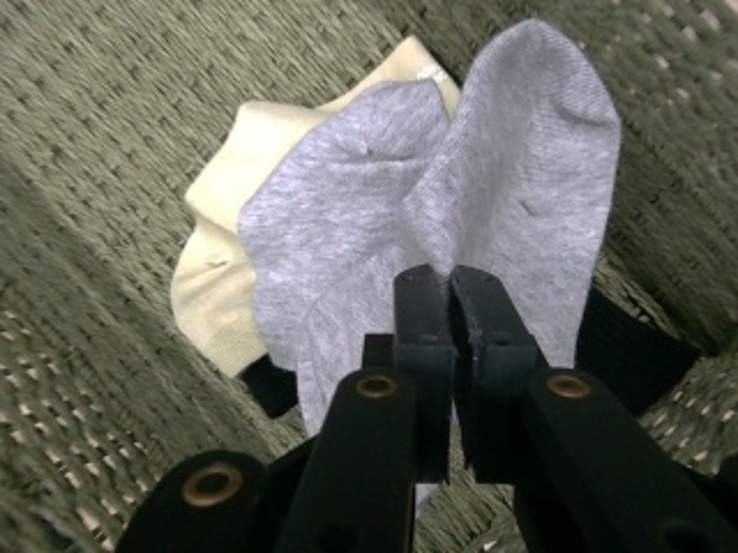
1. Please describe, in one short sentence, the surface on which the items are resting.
The items are resting on a greenish-grey woven surface.
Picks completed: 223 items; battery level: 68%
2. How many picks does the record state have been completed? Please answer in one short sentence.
The record states that 223 items have been picked.
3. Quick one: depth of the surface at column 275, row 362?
7.4 inches
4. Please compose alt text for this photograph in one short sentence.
A black gripper is positioned over grey, cream and black socks on a woven surface.
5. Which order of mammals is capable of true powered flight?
Bats (Chiroptera)
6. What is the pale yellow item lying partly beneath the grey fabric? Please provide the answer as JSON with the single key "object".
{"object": "sock"}
